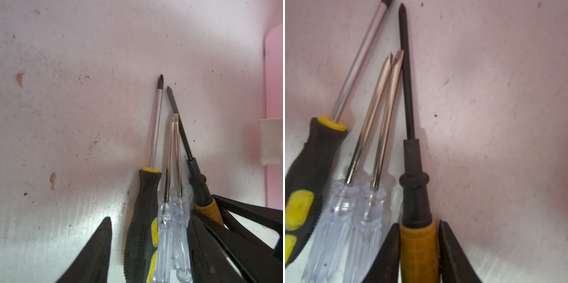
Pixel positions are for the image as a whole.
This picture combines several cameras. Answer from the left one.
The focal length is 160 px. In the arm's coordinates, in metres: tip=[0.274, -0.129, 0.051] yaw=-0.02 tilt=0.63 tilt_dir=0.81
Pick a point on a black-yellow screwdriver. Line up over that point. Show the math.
Black-yellow screwdriver: pixel (141, 219)
Where the gripper would land: (123, 201)
Gap right in the image ≈ 0.008 m
Gap up in the image ≈ -0.008 m
Image right, in the arm's axes = (cos(yaw), sin(yaw)) = (cos(-0.02), sin(-0.02)) = (1.000, -0.020)
Image up, in the arm's axes = (-sin(yaw), cos(yaw)) = (0.020, 1.000)
Move = gap right × image right + gap up × image up = 0.008 × (1.000, -0.020) + (-0.008) × (0.020, 1.000) = (0.008, -0.008) m
Goal = tip + move = (0.274, -0.129) + (0.008, -0.008) = (0.282, -0.137) m
Length of the move = √(0.008² + (-0.008)²) = 0.011 m
Lined up before moving (within 0.02 m)? 0.011 < 0.02, so yes
